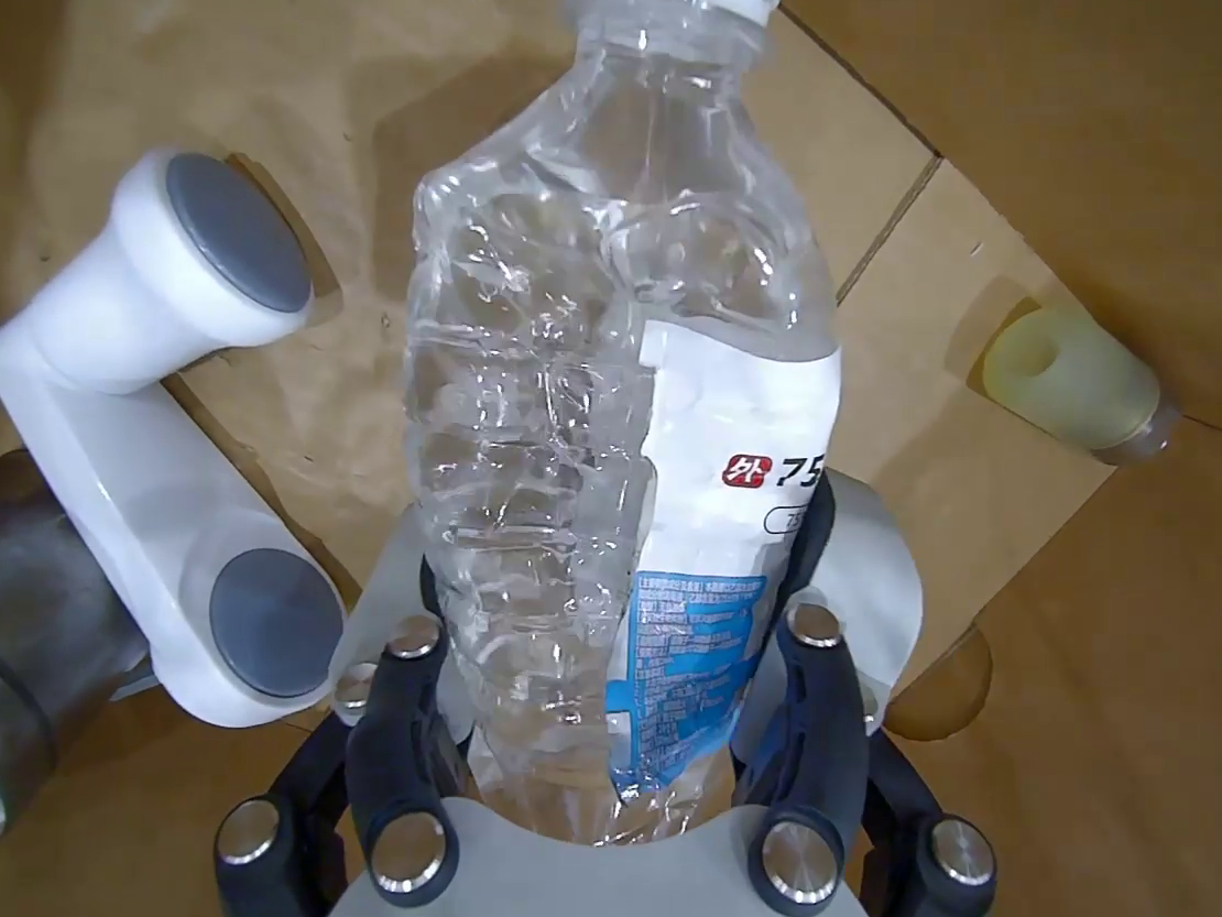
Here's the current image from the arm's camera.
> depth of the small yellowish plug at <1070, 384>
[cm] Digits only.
12
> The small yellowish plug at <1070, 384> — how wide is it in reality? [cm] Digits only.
3
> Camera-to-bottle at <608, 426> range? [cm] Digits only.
8
